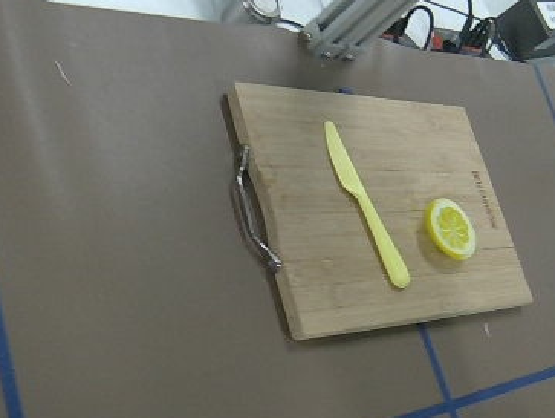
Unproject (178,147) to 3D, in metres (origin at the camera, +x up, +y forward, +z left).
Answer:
(0.052, 0.606, 0.085)

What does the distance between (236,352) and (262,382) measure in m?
0.03

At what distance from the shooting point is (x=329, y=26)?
722mm

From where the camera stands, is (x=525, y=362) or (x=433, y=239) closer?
(x=433, y=239)

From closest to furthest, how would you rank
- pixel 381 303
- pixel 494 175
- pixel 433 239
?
pixel 381 303 < pixel 433 239 < pixel 494 175

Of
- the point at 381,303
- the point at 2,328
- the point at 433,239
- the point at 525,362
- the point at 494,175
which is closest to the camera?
the point at 2,328

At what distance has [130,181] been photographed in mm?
566

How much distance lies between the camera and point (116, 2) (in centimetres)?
76.3

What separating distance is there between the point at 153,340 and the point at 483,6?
0.91 metres

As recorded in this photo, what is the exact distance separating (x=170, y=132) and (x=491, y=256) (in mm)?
377

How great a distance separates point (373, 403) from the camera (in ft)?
2.03

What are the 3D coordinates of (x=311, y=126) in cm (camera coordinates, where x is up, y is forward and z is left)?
(7.8, 68.7, -3.2)

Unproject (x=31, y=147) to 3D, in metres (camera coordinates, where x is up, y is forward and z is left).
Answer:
(0.046, 0.528, 0.184)

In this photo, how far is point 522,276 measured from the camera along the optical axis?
0.79 meters

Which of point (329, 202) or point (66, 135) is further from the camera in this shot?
point (329, 202)

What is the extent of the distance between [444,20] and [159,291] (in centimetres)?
69.9

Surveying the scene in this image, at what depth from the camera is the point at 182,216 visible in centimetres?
58.1

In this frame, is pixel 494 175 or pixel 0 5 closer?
pixel 0 5

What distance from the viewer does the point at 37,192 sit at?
1.692 ft

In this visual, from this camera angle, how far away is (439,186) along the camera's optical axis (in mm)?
767

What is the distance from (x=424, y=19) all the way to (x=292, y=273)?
535mm

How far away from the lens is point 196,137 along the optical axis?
0.62 m

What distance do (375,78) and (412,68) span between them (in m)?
0.08
